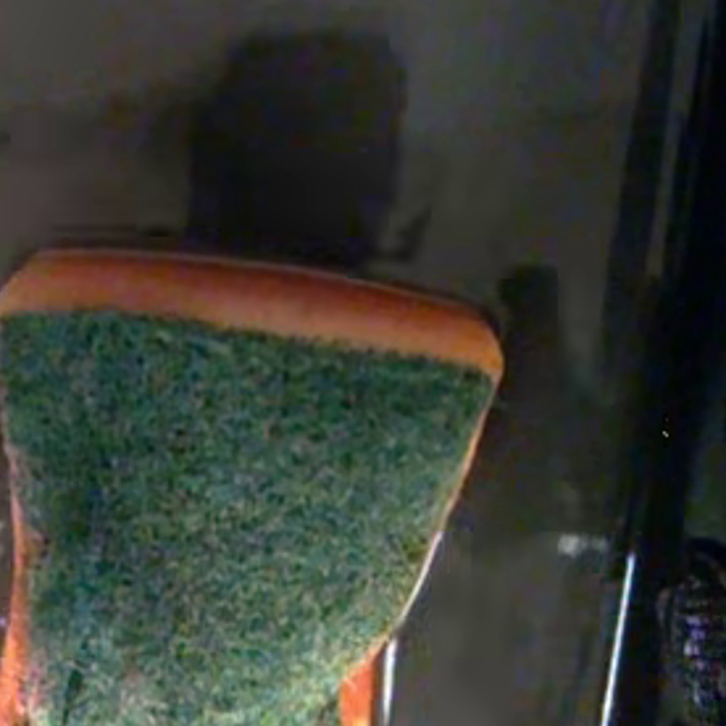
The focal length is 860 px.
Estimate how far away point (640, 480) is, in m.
0.114
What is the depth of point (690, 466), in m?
0.104
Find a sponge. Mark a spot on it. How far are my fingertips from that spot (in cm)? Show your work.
Where the fingertips would meet: at (256, 593), depth: about 9.5 cm
Sponge: at (243, 398), depth: about 8.9 cm
Ahead = object depth - fingertip depth = 8.9 - 9.5 = -0.6 cm
Right of the fingertips: about -0.1 cm
Down from the fingertips: about -2.3 cm
Straight-line distance = sqrt(ahead^2 + right^2 + down^2) = sqrt((-0.6)^2 + (-0.1)^2 + (-2.3)^2) = 2.4 cm
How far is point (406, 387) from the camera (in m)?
0.091
